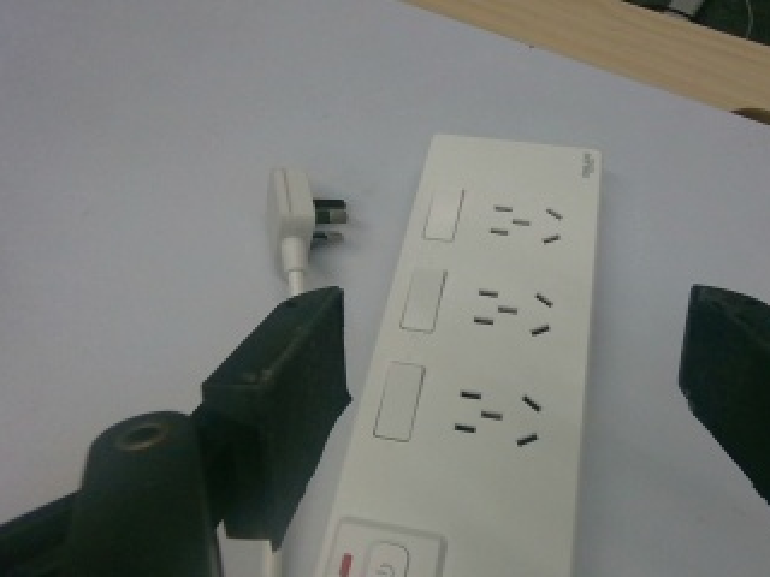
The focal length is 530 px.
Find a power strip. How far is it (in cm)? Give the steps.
Location: (496, 361)
Edge pixels: (374, 354), (585, 371)
Size in the image = √((585 − 374)² + (371 − 354)²) = 212 px
Real size ≈ 8.3 cm
Depth = focal length × real size ÷ size in the image = 530 × 8.3 ÷ 212 = 20.8 cm
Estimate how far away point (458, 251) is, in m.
0.23
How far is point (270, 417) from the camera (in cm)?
6.9
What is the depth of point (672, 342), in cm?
23.1
